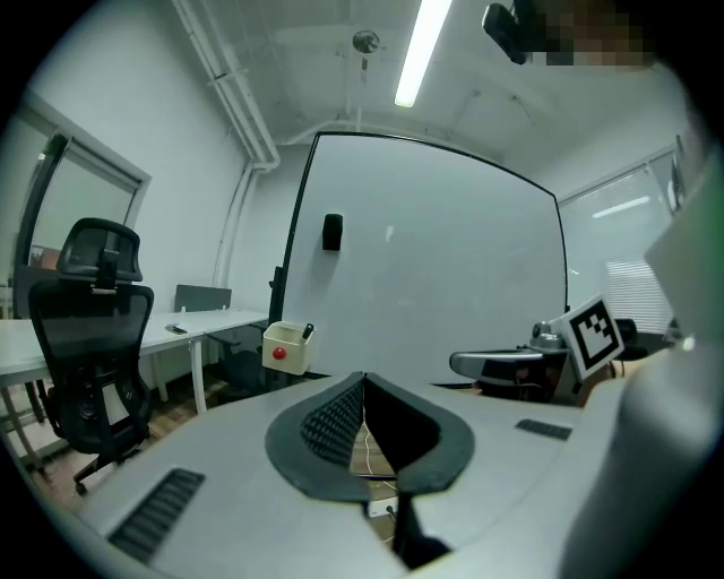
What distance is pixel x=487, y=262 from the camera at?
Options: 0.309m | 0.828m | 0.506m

0.506m

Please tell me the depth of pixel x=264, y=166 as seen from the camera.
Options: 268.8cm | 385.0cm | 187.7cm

187.7cm

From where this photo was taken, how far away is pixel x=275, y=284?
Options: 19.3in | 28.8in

19.3in

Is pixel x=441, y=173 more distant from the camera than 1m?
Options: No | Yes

No

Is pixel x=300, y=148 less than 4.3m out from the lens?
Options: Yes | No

Yes

